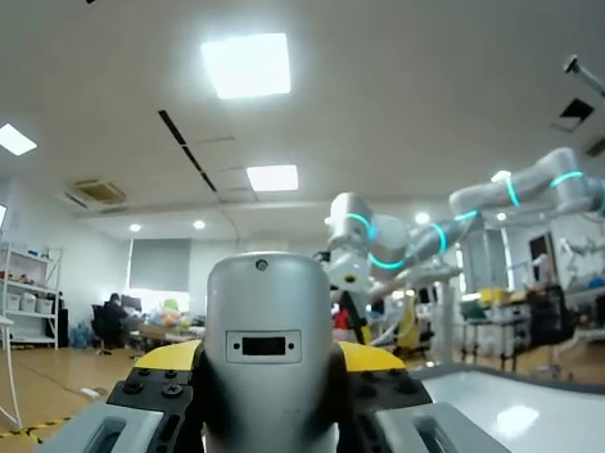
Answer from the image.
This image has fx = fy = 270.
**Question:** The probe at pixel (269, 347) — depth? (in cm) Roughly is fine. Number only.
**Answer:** 8

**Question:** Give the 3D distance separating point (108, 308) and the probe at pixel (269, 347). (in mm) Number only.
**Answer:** 5369

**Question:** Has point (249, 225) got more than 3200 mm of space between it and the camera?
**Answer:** Yep

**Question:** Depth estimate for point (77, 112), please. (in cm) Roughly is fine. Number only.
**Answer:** 176

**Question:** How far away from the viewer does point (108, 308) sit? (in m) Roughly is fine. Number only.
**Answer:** 3.88

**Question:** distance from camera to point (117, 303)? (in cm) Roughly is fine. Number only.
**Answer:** 411

